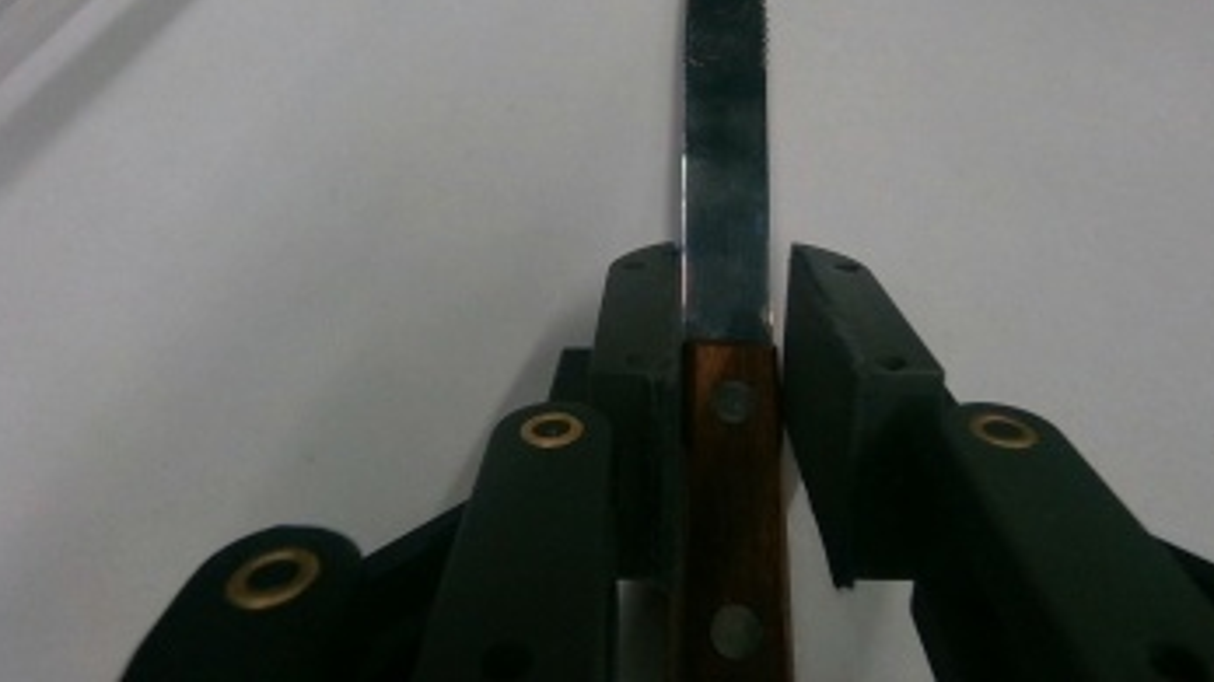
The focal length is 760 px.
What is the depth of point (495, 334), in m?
0.110
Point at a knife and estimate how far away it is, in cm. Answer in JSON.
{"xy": [729, 634], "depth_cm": 7.5}
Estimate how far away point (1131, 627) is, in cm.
4.5
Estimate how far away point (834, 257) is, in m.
0.095
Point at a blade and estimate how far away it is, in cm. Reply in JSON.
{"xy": [722, 208], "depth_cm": 10.4}
